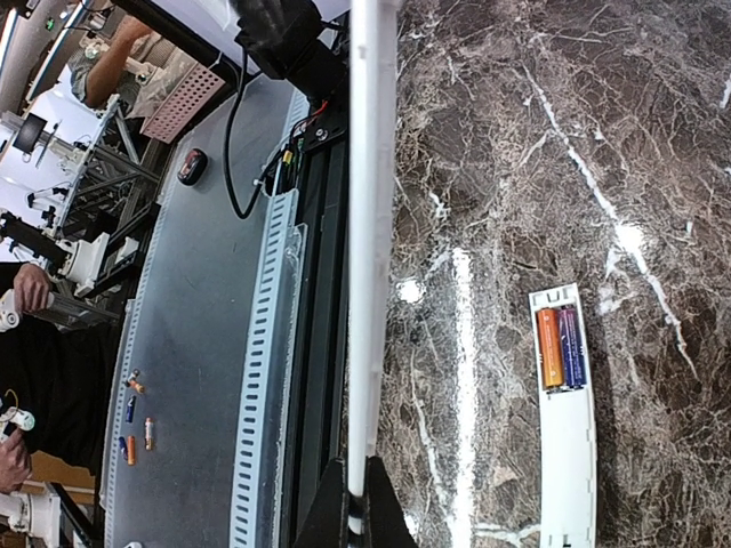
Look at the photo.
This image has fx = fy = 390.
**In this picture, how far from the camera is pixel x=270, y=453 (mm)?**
~314 mm.

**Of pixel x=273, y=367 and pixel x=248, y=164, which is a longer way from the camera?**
Pixel x=248, y=164.

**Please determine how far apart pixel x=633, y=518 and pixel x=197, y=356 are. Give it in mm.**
~449 mm.

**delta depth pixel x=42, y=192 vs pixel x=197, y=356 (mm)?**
~2182 mm.

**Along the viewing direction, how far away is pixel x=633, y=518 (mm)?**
~143 mm.

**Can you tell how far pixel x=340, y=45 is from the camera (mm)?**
~476 mm.

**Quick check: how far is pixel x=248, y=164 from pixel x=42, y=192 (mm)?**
~3367 mm.

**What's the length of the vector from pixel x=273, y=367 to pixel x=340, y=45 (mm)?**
~424 mm.

